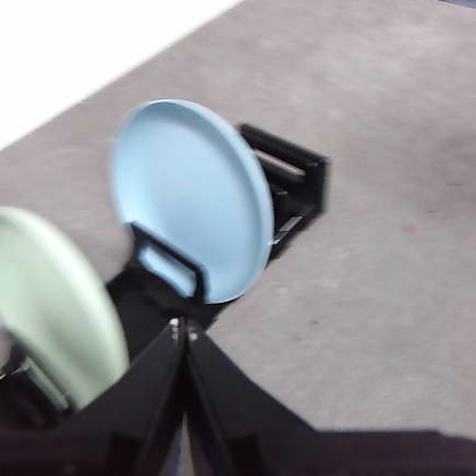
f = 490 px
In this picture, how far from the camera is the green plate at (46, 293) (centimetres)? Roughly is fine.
Its depth is about 45 centimetres.
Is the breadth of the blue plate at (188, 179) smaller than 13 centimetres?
no
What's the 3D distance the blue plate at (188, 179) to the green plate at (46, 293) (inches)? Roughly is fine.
Roughly 7 inches.
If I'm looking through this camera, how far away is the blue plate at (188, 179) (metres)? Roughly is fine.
About 0.48 metres.
